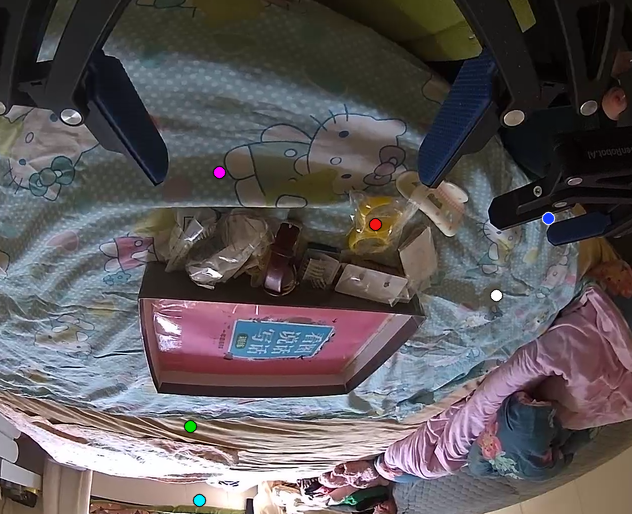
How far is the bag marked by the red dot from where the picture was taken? 24.4 cm.
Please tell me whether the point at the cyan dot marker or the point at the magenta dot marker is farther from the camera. The point at the cyan dot marker.
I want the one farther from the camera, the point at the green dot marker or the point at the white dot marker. The point at the green dot marker.
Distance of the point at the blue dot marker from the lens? 31.7 cm.
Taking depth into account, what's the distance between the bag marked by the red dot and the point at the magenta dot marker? 12.6 cm.
